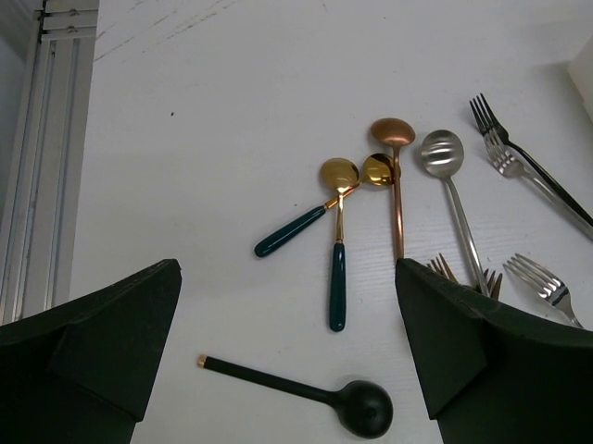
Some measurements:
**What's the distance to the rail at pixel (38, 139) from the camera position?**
Its depth is about 16.6 inches.

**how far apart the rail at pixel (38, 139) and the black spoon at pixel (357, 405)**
Just about 17.8 inches.

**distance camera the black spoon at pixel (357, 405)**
It's 11.9 inches away.

